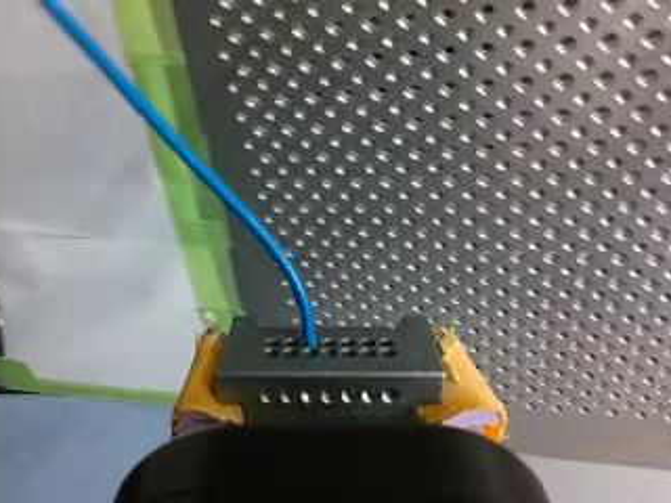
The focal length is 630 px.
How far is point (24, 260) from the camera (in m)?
0.580
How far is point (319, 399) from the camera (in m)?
0.113
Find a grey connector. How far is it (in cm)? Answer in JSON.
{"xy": [334, 357], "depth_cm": 11.6}
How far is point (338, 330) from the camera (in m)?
0.126
